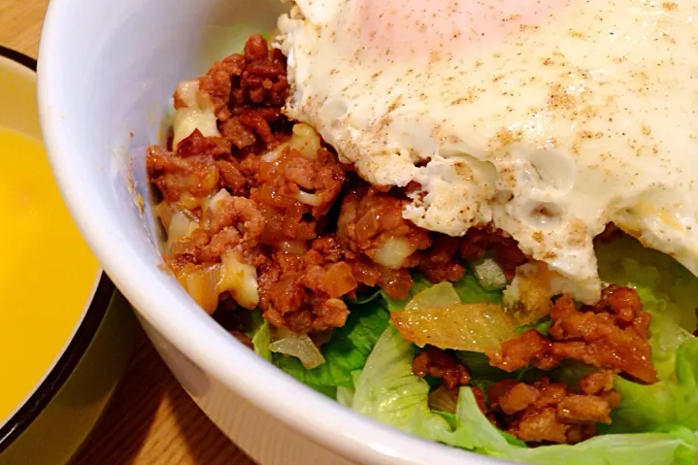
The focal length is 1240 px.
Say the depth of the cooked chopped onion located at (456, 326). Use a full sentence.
Seen from the camera, the cooked chopped onion located at (456, 326) lies at a depth of 18.8 centimetres.
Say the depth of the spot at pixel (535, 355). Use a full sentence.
Seen from the camera, the spot at pixel (535, 355) lies at a depth of 18.2 centimetres.
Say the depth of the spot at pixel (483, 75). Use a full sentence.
Seen from the camera, the spot at pixel (483, 75) lies at a depth of 19.0 centimetres.
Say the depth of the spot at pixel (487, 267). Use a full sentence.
Seen from the camera, the spot at pixel (487, 267) lies at a depth of 19.4 centimetres.
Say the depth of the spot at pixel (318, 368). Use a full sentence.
Seen from the camera, the spot at pixel (318, 368) lies at a depth of 19.4 centimetres.
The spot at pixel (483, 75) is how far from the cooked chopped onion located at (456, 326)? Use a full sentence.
The segment joining the cooked chopped onion located at (456, 326) and the spot at pixel (483, 75) has a length of 3.9 centimetres.
